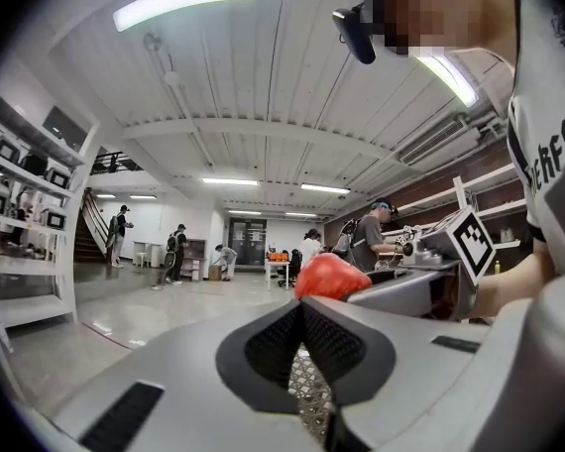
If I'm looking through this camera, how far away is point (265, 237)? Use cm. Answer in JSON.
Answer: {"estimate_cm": 489.9}
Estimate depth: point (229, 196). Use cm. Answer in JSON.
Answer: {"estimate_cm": 473.2}
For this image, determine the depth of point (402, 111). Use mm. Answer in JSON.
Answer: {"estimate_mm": 1381}
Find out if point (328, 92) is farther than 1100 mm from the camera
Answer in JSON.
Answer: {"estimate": true}
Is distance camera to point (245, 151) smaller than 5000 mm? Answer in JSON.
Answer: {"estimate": true}
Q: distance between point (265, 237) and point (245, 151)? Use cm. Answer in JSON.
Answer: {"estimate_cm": 287.5}
